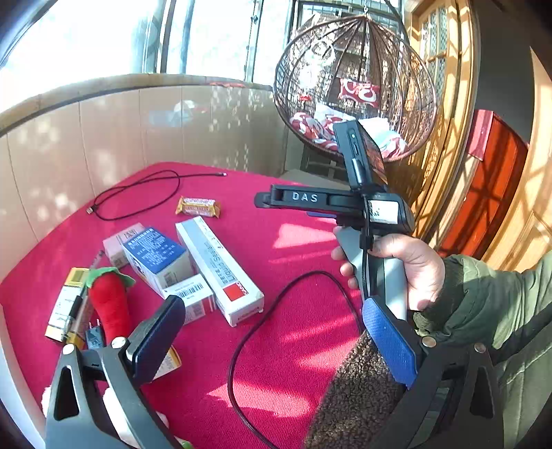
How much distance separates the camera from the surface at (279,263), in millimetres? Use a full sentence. The camera sees the surface at (279,263) at a depth of 301 millimetres.
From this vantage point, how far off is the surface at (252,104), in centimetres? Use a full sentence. The surface at (252,104) has a depth from the camera of 121.1 centimetres.
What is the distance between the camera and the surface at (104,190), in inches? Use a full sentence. Looking through the camera, the surface at (104,190) is about 17.1 inches away.
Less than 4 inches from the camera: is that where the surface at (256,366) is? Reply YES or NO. NO
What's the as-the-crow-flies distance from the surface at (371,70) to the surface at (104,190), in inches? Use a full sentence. The direct distance between the surface at (371,70) and the surface at (104,190) works out to 71.8 inches.
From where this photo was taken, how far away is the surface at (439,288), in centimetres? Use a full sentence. In camera coordinates, the surface at (439,288) has a depth of 17.2 centimetres.
